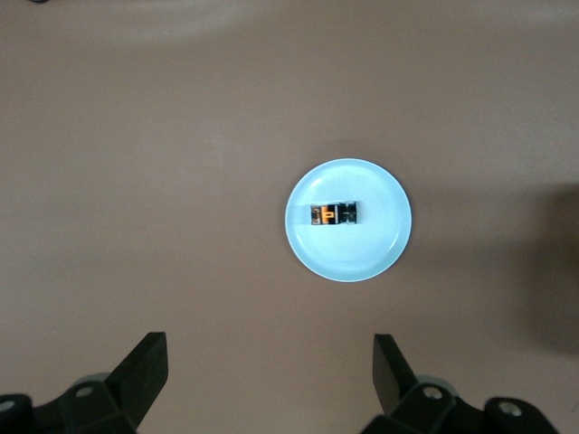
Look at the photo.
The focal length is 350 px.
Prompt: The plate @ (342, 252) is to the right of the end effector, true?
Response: Yes.

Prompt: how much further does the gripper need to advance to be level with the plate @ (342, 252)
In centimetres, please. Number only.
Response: 37.6

